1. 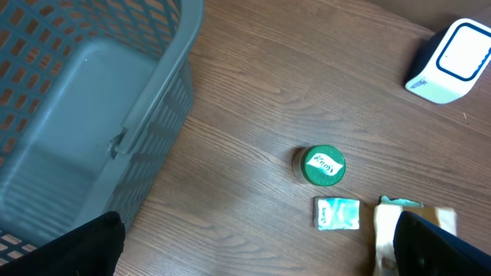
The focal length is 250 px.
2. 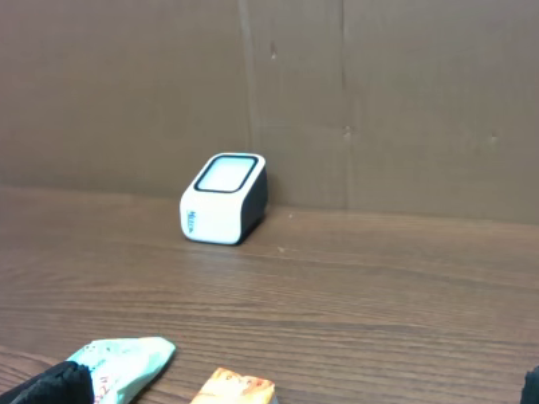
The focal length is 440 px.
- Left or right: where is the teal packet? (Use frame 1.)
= right
